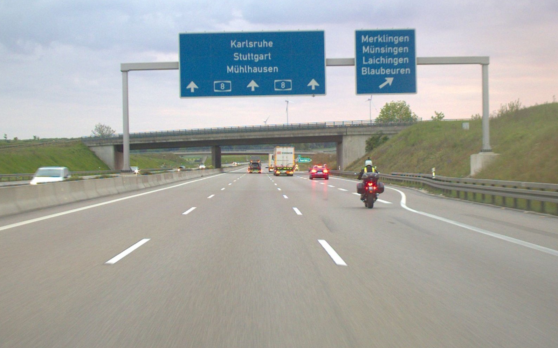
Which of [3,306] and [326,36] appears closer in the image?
[3,306]

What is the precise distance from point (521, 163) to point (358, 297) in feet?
171

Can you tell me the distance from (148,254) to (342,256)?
3174 mm

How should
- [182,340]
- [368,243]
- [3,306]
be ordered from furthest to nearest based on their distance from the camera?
[368,243] > [3,306] > [182,340]

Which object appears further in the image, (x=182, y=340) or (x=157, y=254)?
(x=157, y=254)

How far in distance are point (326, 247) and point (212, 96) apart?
53407 millimetres

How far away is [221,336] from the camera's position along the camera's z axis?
34.9 feet

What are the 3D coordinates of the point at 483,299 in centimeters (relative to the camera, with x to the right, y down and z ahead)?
(232, 141, 1359)

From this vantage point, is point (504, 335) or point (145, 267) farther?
point (145, 267)

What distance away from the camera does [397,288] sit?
14.7 m

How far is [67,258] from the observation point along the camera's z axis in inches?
740

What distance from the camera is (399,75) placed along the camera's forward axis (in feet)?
245

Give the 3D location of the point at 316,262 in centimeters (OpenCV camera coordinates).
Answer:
(57, 134, 1839)

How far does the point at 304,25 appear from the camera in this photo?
74415 millimetres

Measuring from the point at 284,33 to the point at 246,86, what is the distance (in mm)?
4084

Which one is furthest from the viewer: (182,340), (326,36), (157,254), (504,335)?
(326,36)

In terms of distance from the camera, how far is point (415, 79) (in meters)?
74.6

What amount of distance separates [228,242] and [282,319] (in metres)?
11.2

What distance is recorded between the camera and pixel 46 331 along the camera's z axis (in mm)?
10782

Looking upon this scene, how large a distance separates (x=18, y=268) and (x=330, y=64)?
58.5 meters

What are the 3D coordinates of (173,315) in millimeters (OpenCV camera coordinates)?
(-1058, 1414, 12043)

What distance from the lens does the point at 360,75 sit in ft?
245

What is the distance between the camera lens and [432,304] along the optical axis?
13.1 m
